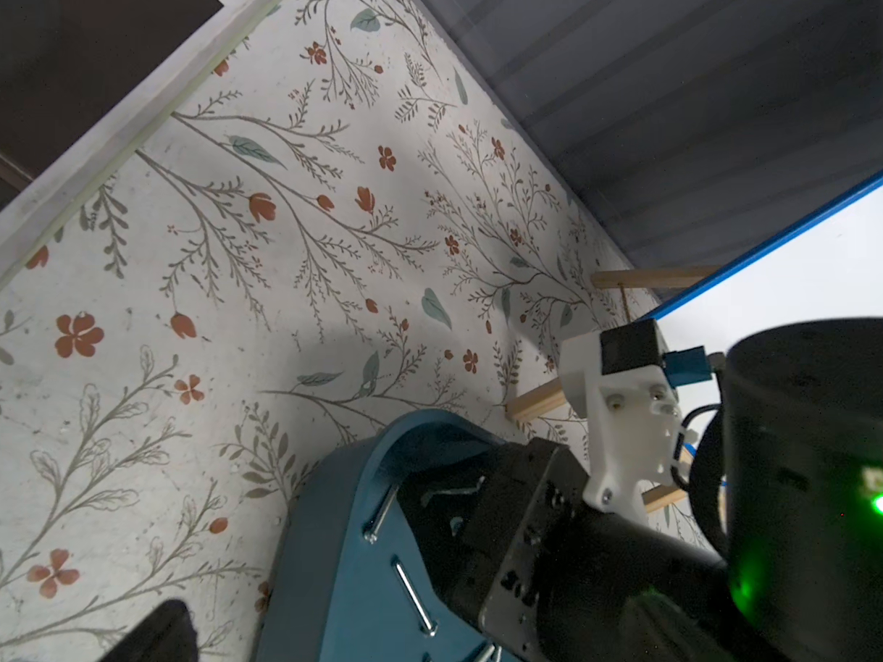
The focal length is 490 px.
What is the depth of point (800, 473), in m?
0.098
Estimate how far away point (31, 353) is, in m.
0.171
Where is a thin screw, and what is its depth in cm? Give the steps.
Pixel: (428, 625)
Endpoints: (392, 564), (433, 634)
Span in the image = √((433 - 392)² + (634 - 564)²) = 81 px
Actual span ≈ 4.3 cm
Distance from the camera = focal length × actual span / span in the image = 490 × 4.3 / 81 = 26.0 cm
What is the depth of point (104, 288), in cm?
19.1
